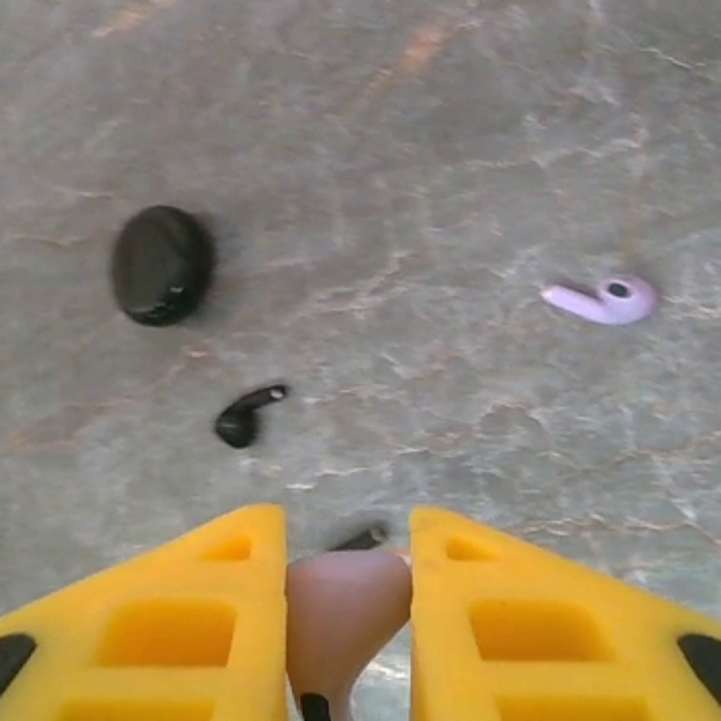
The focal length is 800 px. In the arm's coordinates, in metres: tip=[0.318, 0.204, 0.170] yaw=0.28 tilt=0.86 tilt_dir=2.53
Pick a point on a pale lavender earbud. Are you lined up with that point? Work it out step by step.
Pale lavender earbud: at (623, 299)
Where the gripper would land if it went straight down: (356, 547)
Gap right in the image: about -0.011 m, ignoring height (the point only appears right of the landing spot because of the viewpoint)
Gap up in the image: about 0.043 m
Image right, in the arm's axes = (cos(yaw), sin(yaw)) = (cos(0.28), sin(0.28)) = (0.961, 0.276)
Image up, in the arm's axes = (-sin(yaw), cos(yaw)) = (-0.276, 0.961)
Move = gap right * image right + gap up * image up = -0.011 * (0.961, 0.276) + 0.043 * (-0.276, 0.961) = (-0.022, 0.038) m
New position = tip + move = (0.318, 0.204) + (-0.022, 0.038) = (0.296, 0.242) m
Length of the move = sqrt((-0.022)^2 + 0.038^2) = 0.044 m
Lined up (within 0.02 m)? 0.044 >= 0.02, so no
